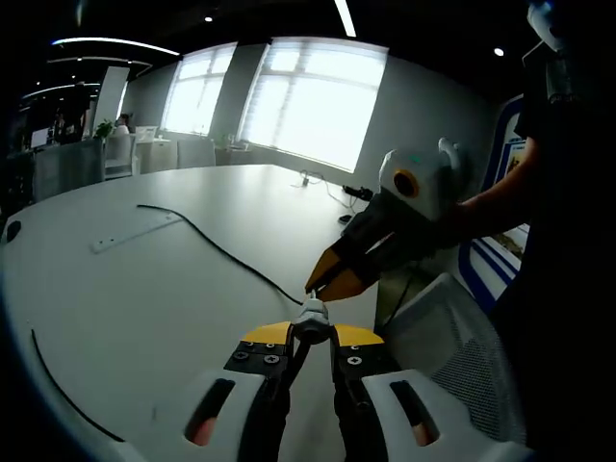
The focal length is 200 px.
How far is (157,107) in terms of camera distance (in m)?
3.084

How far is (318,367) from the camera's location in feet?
0.822

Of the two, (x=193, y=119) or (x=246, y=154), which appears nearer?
(x=246, y=154)

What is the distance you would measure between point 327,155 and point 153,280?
2.408 metres

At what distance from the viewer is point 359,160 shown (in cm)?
217.9

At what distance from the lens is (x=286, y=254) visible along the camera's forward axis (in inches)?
20.53

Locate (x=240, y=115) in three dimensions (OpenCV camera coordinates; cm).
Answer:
(-110.1, -181.2, 263.6)

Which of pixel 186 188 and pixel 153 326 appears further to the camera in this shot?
pixel 186 188

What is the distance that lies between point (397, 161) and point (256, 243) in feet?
1.435

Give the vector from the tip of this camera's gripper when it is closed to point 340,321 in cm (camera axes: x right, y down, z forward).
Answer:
(5.0, 10.6, 23.5)

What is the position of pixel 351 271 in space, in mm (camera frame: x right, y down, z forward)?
(38, 36, 187)

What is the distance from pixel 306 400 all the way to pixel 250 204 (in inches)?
28.31

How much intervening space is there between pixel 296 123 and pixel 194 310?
8.706ft

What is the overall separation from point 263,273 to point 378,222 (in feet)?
0.961

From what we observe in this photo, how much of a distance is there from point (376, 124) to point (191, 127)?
3.319 metres

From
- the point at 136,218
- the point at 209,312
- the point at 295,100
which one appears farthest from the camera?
the point at 295,100

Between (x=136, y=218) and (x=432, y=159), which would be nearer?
(x=432, y=159)

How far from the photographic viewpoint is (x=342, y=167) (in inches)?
91.38

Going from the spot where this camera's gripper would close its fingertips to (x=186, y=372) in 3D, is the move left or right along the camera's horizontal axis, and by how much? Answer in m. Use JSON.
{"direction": "left", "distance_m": 0.162}

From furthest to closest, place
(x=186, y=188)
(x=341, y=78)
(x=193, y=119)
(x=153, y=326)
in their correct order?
(x=193, y=119)
(x=341, y=78)
(x=186, y=188)
(x=153, y=326)

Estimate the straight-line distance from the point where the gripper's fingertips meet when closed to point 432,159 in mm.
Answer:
160

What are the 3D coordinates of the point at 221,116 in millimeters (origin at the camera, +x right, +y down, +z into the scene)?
(-1482, -1926, 2740)

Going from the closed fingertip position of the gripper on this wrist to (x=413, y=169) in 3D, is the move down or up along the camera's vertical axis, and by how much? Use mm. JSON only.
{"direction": "up", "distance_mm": 112}

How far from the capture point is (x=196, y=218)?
0.551 m

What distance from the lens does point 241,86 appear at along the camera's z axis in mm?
2480

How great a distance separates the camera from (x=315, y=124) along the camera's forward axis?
2330mm

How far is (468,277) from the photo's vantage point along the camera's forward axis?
1.489 metres
